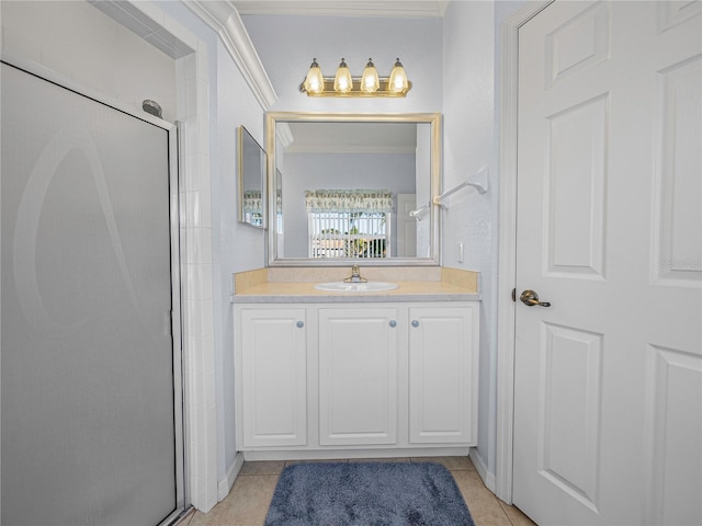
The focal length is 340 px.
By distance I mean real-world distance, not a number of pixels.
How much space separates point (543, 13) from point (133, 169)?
161 cm

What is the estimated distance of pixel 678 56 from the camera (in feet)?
2.94

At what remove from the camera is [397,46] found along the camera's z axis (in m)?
2.17

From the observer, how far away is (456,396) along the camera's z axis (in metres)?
1.65

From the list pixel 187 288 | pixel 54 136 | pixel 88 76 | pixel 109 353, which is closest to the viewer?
pixel 54 136

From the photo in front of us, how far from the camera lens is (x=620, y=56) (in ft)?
3.34

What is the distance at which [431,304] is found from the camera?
163 cm

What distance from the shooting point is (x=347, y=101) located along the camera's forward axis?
2182 millimetres

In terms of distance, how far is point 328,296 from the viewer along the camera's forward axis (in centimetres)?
161

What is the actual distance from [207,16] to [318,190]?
107 cm

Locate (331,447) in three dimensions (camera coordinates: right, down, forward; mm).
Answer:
(-94, 901, 1656)

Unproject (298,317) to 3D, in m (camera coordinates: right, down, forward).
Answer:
(-0.25, 0.26, 1.61)

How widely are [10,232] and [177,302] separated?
23.2 inches

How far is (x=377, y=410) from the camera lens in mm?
1644

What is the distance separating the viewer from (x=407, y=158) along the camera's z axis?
220 cm

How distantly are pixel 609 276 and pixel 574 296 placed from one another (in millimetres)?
137

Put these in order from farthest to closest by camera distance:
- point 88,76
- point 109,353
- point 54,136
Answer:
point 88,76 → point 109,353 → point 54,136

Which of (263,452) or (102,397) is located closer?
(102,397)

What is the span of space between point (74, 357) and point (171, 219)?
597 mm

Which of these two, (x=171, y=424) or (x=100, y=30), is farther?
(x=100, y=30)

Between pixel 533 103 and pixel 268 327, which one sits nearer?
pixel 533 103

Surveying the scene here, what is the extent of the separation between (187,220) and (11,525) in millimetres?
1037

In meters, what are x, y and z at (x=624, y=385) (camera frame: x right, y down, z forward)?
(0.84, 0.37, 1.04)
